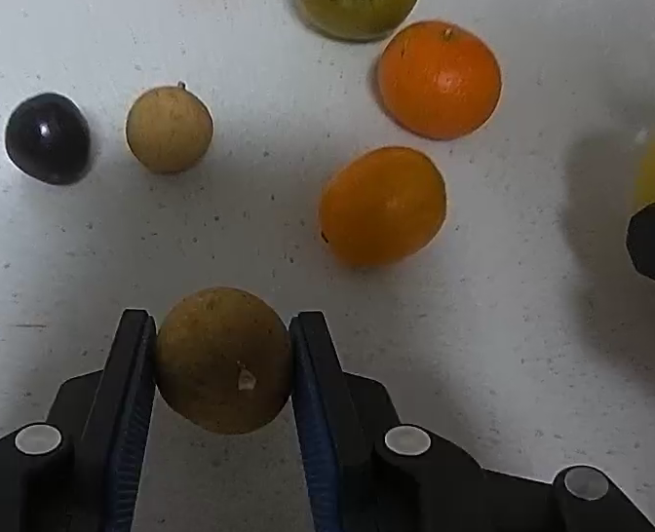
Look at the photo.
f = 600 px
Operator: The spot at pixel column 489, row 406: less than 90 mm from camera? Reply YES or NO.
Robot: NO
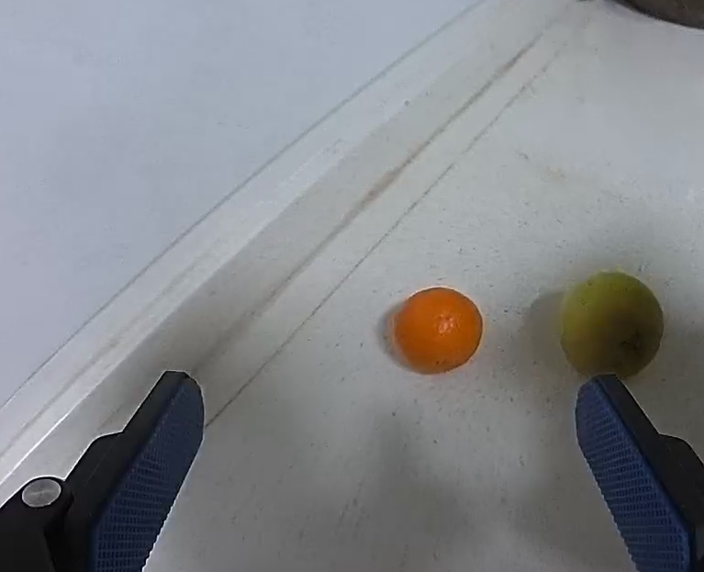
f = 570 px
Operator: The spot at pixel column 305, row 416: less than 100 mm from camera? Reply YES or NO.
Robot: NO
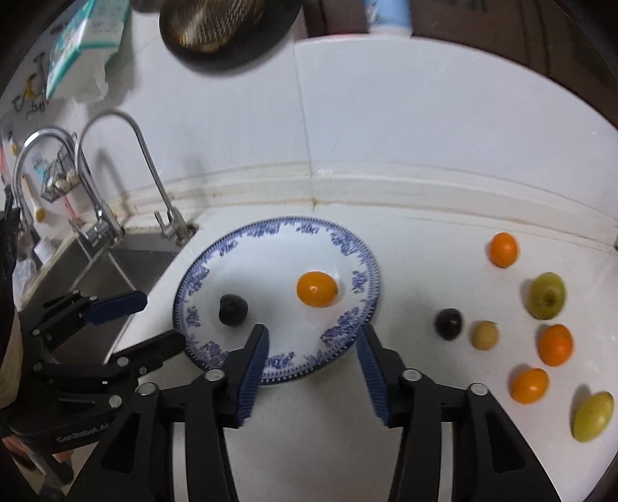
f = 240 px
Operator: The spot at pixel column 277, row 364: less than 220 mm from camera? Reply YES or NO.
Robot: YES
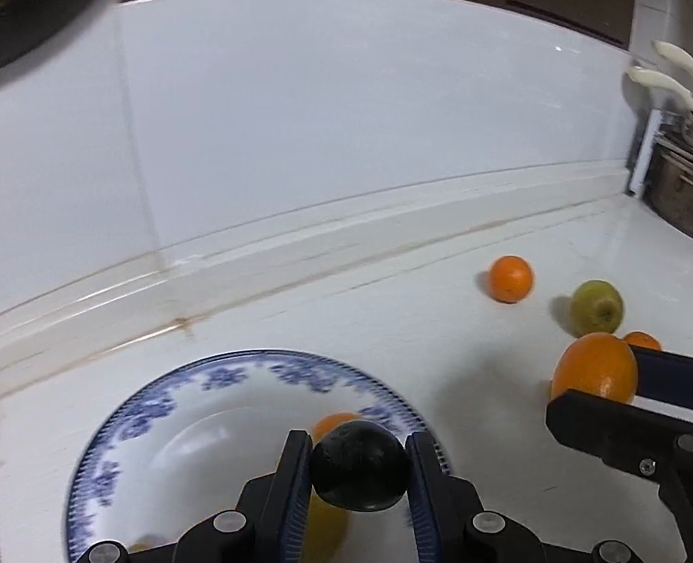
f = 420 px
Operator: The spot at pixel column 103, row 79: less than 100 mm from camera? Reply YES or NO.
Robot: NO
